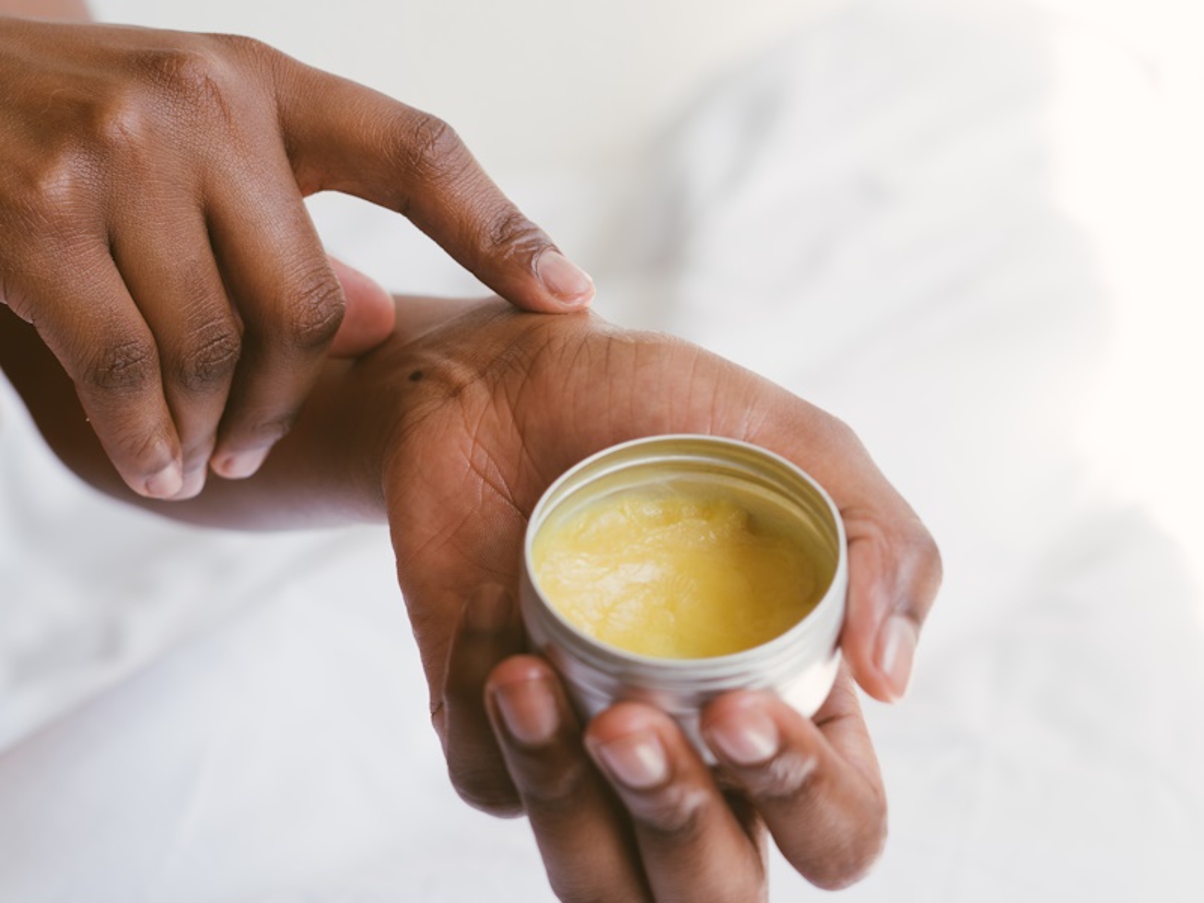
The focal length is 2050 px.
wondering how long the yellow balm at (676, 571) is 2.3 inches.
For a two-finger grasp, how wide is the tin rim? 2.4 inches.
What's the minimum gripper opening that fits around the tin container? 2.5 inches.
